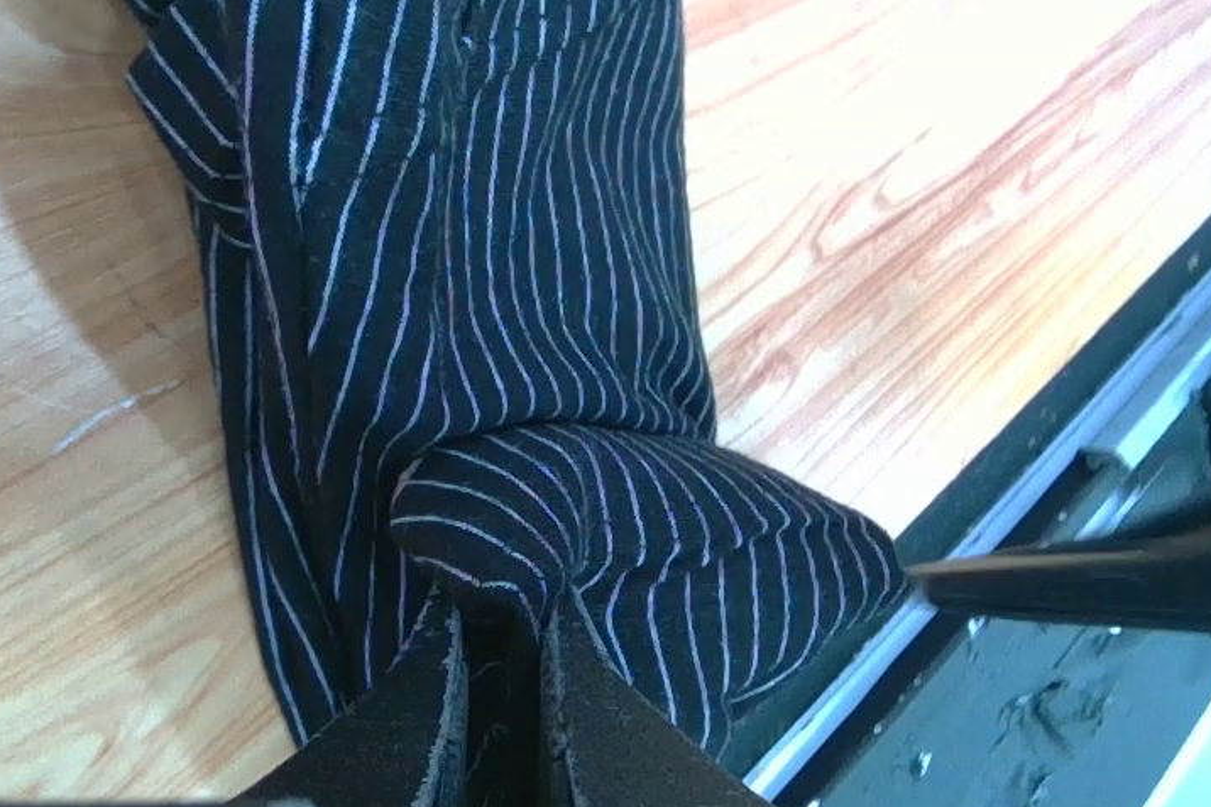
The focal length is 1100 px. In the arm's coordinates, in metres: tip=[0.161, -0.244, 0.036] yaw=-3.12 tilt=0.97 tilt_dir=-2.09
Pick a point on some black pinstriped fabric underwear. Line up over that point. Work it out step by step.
Black pinstriped fabric underwear: pixel (405, 73)
Going straight down, the gripper lands at: (391, 574)
Offset right in the image ≈ -0.010 m
Offset up in the image ≈ 0.071 m
Image right, in the arm's axes = (cos(yaw), sin(yaw)) = (cos(-3.12), sin(-3.12)) = (-1.000, -0.022)
Image up, in the arm's axes = (-sin(yaw), cos(yaw)) = (0.022, -1.000)
Move = offset right × image right + offset up × image up = -0.010 × (-1.000, -0.022) + 0.071 × (0.022, -1.000) = (0.012, -0.071) m
Target = tip + move = (0.161, -0.244) + (0.012, -0.071) = (0.173, -0.315) m
Length of the move = √(0.012² + (-0.071)²) = 0.072 m
Lined up already (within 0.02 m)? 0.072 ≥ 0.02, so no
